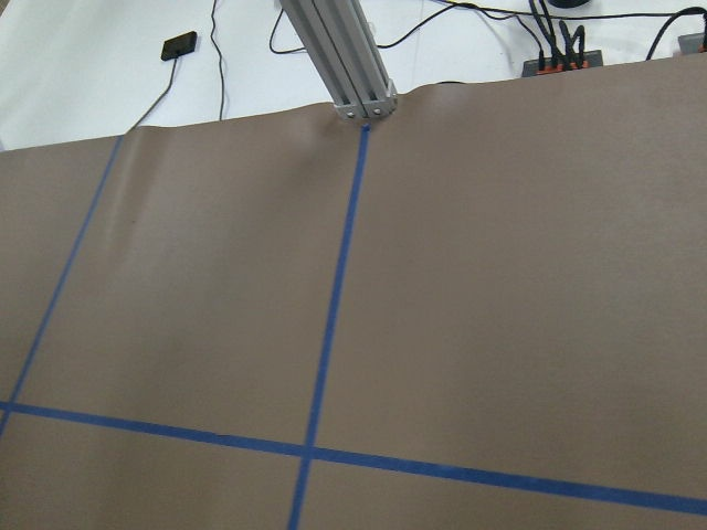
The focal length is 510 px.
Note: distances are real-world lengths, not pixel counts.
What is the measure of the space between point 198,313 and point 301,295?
0.125 metres

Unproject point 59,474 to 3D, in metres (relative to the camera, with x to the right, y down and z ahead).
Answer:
(-0.314, 0.225, 0.541)

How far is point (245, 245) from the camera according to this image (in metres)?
0.581

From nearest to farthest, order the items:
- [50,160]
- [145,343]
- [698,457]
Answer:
[698,457] < [145,343] < [50,160]

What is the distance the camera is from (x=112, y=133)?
953 millimetres

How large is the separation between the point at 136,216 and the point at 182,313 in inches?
6.91

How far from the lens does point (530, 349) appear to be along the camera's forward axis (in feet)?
1.400

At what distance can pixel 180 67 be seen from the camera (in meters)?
0.962

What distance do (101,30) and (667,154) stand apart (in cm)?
115.9

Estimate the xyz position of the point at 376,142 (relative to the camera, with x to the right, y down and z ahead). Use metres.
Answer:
(0.025, -0.136, 0.576)

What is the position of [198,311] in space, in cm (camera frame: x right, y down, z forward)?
(-17.3, 5.4, 56.6)

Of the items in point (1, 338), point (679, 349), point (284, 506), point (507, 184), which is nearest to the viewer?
point (679, 349)

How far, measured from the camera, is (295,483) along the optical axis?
45.0 cm

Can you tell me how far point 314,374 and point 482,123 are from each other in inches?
12.27

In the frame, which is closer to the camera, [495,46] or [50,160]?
[495,46]

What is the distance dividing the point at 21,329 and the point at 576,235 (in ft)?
2.189

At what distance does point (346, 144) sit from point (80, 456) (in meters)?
0.448

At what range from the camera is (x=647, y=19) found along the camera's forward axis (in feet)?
2.070

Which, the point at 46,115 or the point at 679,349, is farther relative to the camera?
the point at 46,115

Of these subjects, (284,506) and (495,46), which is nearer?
(284,506)

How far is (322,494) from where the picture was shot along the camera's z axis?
1.436 ft

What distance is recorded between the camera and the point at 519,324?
438mm

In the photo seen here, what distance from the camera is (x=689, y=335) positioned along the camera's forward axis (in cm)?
39.0
